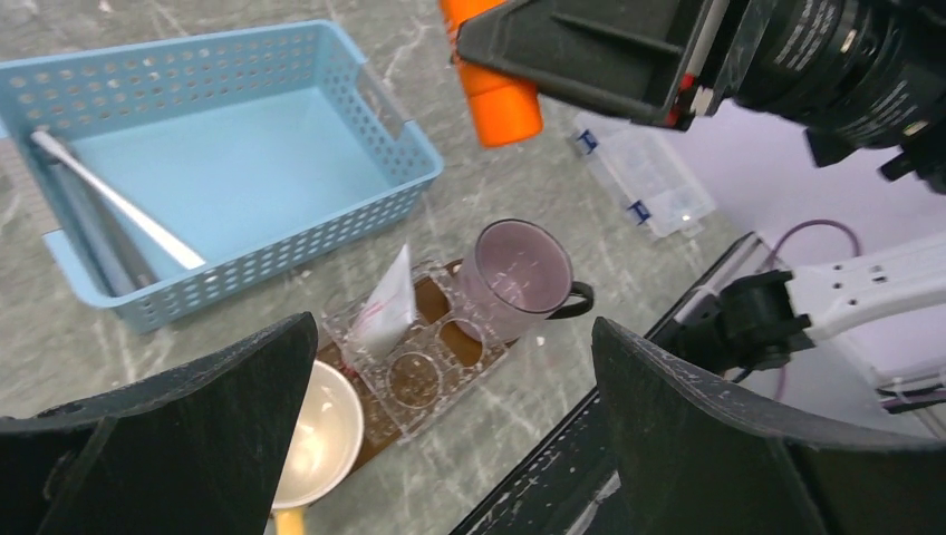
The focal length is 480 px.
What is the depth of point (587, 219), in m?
0.623
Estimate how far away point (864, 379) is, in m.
0.689
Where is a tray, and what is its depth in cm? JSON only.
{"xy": [241, 127], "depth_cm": 48.7}
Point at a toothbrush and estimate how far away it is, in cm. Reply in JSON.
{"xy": [175, 247], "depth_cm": 39.6}
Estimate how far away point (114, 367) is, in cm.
35.4
